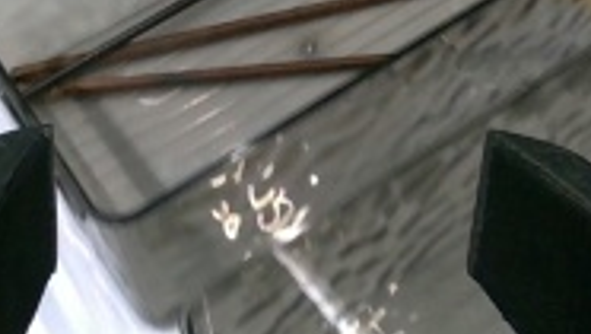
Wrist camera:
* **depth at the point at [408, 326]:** 9.5 inches
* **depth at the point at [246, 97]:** 11.8 inches
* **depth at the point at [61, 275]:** 9.9 inches
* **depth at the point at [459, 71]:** 9.7 inches
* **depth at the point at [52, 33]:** 12.1 inches
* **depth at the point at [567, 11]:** 10.7 inches
